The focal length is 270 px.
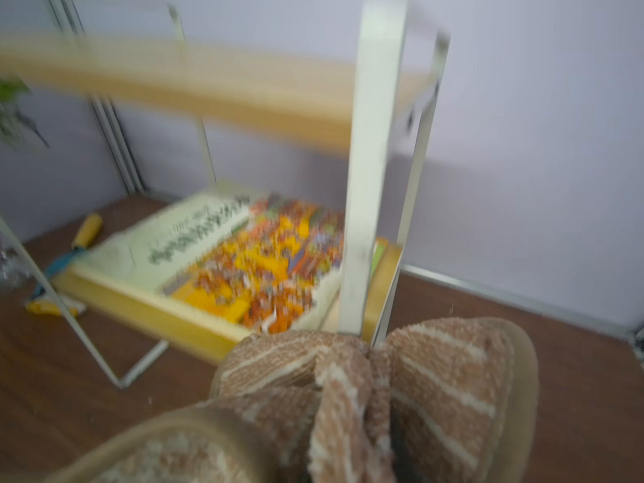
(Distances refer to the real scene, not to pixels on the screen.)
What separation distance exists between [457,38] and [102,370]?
0.635 metres

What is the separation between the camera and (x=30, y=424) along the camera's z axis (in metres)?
0.333

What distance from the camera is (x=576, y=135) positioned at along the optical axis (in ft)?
1.151

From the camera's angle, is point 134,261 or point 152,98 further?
point 134,261

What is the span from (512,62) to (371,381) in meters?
0.447

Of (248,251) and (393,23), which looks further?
(248,251)

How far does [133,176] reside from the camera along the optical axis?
2.436 feet

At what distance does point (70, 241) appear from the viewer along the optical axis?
606mm

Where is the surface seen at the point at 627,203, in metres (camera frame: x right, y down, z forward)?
(0.445, -0.052, 0.360)

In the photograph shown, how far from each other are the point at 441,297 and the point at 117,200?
830mm

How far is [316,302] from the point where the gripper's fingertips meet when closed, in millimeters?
151

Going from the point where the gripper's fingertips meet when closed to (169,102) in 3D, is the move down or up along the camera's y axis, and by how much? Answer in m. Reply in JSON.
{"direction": "up", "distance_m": 0.101}

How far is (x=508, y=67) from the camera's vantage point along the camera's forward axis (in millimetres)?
348

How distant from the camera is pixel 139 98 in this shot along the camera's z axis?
11.7cm

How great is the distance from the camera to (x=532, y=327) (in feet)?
1.544

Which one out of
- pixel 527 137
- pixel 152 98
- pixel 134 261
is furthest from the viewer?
pixel 527 137

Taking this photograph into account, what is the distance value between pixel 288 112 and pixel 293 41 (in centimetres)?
43.0

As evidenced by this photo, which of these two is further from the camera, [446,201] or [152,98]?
[446,201]

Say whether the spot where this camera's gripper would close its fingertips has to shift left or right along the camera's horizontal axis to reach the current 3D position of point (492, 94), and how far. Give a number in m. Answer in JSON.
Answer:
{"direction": "right", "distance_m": 0.237}

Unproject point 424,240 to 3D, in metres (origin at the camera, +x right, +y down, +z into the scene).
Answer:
(0.203, -0.003, 0.517)

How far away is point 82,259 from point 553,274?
2.187ft

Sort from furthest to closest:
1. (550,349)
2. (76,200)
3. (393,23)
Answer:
1. (76,200)
2. (550,349)
3. (393,23)

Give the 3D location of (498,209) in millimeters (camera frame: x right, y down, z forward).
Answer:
(299, -51, 437)

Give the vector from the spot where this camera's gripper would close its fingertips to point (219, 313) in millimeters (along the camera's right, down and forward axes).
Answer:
(-93, 7, 142)

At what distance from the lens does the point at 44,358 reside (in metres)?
0.396

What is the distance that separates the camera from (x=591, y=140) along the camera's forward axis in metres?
0.346

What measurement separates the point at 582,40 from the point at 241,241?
0.469m
